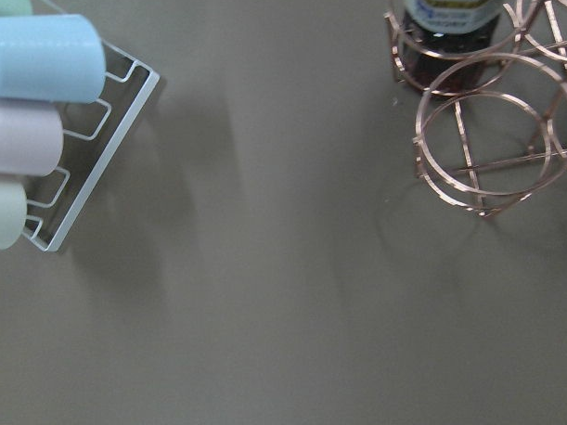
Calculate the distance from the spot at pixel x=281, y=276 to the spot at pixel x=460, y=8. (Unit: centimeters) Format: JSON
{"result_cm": 25.3}

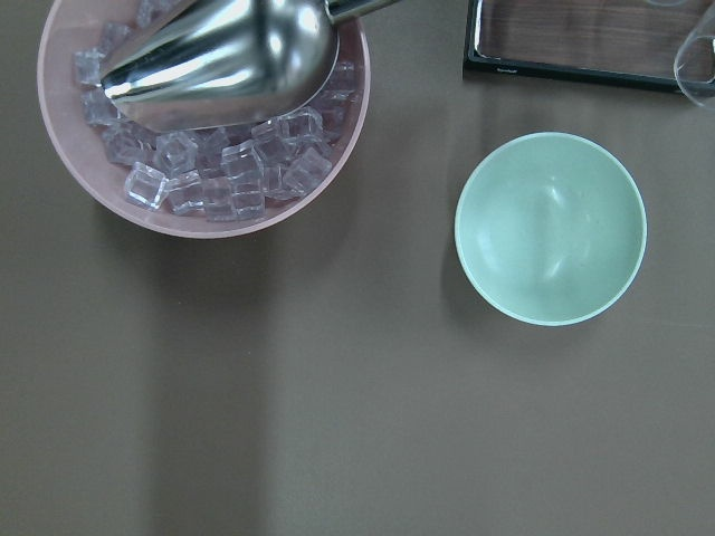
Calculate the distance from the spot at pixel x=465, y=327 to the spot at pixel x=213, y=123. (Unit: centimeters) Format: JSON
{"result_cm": 24.1}

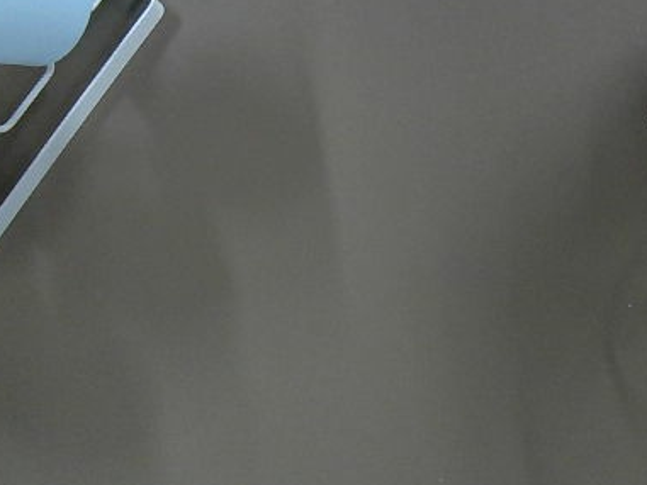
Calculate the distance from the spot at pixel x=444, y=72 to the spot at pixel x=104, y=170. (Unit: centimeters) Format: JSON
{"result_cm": 17.7}

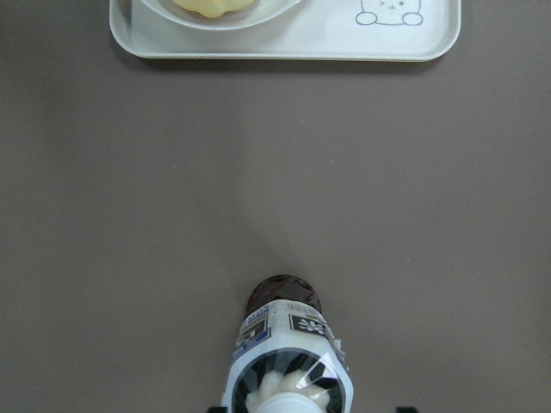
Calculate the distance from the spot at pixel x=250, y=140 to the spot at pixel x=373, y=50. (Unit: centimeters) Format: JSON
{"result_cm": 13.7}

